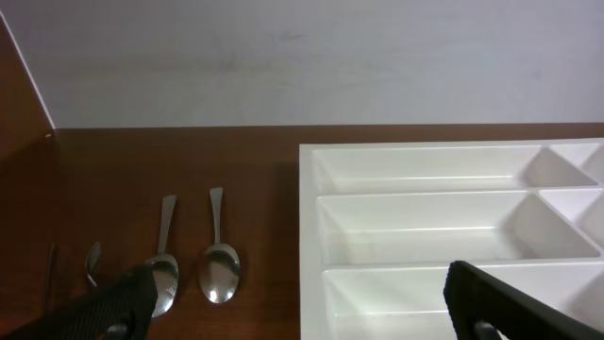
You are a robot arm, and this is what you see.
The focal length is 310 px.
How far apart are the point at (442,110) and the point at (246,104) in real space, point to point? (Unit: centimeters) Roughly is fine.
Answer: It comes to 39 cm.
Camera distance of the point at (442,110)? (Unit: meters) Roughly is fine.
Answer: Maybe 0.61 m.
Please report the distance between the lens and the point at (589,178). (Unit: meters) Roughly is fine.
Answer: That's 0.36 m.
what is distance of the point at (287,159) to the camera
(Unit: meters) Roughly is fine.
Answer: The camera is 0.51 m from the point at (287,159).
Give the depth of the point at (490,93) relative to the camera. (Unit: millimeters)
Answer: It's roughly 586 mm from the lens.
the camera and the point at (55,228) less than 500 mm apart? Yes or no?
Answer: yes
